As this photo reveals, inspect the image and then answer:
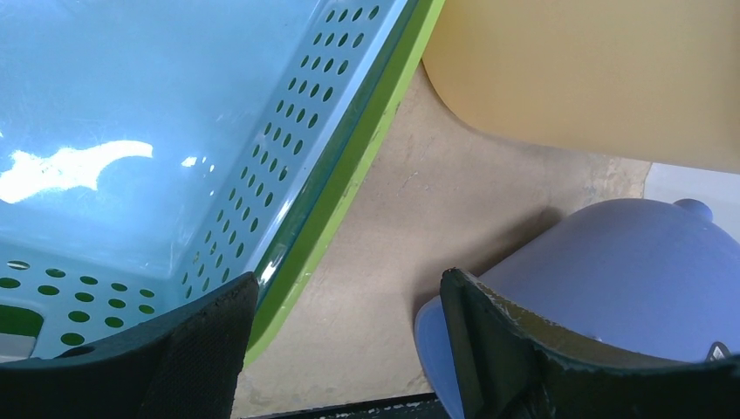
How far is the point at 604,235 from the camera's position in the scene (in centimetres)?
32.5

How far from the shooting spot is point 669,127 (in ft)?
0.597

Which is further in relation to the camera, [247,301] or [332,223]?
[332,223]

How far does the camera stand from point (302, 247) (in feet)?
0.746

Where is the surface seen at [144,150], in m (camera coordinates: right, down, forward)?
(-0.132, -0.036, 0.212)

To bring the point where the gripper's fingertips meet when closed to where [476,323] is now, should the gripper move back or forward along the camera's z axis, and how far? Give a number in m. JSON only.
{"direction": "back", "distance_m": 0.044}

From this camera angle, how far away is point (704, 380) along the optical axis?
0.039m

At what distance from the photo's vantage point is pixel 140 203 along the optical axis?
21.9 cm

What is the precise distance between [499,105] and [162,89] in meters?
0.220

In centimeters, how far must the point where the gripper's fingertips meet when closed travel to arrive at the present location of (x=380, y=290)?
22.2

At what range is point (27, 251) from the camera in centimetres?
19.3

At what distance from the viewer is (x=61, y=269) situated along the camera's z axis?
196 mm

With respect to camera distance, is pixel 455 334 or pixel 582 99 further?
pixel 582 99

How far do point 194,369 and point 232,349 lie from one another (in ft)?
0.086

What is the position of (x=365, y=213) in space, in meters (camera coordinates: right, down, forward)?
(-0.009, 0.000, 0.334)

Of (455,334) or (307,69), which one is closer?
(455,334)

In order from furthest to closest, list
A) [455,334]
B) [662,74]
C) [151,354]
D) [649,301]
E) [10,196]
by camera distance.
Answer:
[649,301], [10,196], [662,74], [455,334], [151,354]

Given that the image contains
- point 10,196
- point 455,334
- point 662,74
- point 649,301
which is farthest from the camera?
point 649,301

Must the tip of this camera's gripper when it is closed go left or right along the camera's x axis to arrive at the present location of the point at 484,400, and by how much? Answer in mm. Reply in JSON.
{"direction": "right", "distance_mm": 36}

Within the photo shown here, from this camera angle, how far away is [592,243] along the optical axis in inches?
12.72

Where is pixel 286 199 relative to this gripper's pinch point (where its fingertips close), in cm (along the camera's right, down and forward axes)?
(-3.4, -3.1, 2.8)

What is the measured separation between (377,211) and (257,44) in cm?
17.0

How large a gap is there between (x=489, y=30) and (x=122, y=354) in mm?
247

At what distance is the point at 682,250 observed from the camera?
0.299 m

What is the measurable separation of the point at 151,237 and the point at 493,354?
21.5 cm

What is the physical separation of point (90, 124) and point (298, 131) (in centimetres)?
11.3

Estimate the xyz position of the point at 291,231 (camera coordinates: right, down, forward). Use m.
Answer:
(-0.043, 0.009, 0.192)
